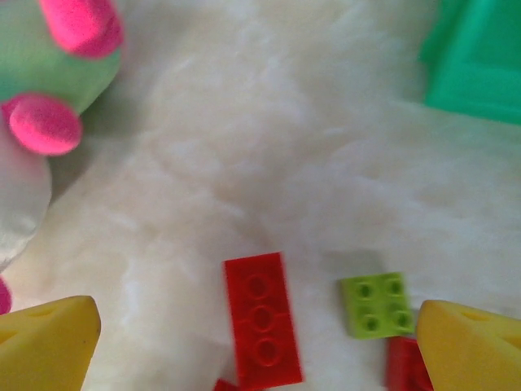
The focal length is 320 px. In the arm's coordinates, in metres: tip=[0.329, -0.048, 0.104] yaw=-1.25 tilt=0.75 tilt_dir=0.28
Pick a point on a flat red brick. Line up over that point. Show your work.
Flat red brick: at (262, 318)
Where the gripper would land: (252, 306)
Gap right in the picture ≈ 0.005 m
Gap up in the picture ≈ -0.006 m
Picture right, in the arm's axes = (cos(yaw), sin(yaw)) = (cos(-1.25), sin(-1.25)) = (0.315, -0.949)
Picture up, in the arm's axes = (-sin(yaw), cos(yaw)) = (0.949, 0.315)
Move = gap right * picture right + gap up * picture up = 0.005 * (0.315, -0.949) + (-0.006) * (0.949, 0.315) = (-0.004, -0.007) m
Target = tip + move = (0.329, -0.048) + (-0.004, -0.007) = (0.325, -0.055) m
Length of the move = sqrt((-0.004)^2 + (-0.007)^2) = 0.008 m
Lined up to begin with (within 0.02 m)? 0.008 < 0.02, so yes
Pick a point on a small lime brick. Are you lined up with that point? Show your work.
Small lime brick: at (374, 305)
Where the gripper would land: (252, 306)
Gap right in the picture ≈ 0.064 m
Gap up in the picture ≈ 0.000 m
Picture right, in the arm's axes = (cos(yaw), sin(yaw)) = (cos(-1.25), sin(-1.25)) = (0.315, -0.949)
Picture up, in the arm's axes = (-sin(yaw), cos(yaw)) = (0.949, 0.315)
Move = gap right * picture right + gap up * picture up = 0.064 * (0.315, -0.949) + 0.000 * (0.949, 0.315) = (0.020, -0.061) m
Target = tip + move = (0.329, -0.048) + (0.020, -0.061) = (0.349, -0.109) m
Length of the move = sqrt(0.020^2 + (-0.061)^2) = 0.064 m
Lined up (within 0.02 m)? 0.064 >= 0.02, so no
